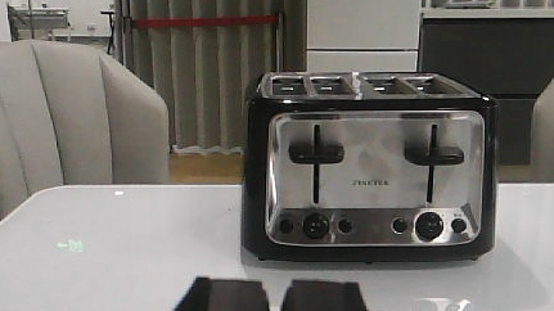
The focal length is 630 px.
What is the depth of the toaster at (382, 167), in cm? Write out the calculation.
Physical size ≈ 24.9 cm
Endpoints: (244, 167), (495, 167)
Size in the image = 495 - 244 = 251 px
Depth = focal length · physical size / size in the image = 630 · 24.9 / 251 = 62.5 cm
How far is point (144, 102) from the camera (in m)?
1.63
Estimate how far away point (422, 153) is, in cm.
61.9
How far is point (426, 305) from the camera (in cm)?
57.6
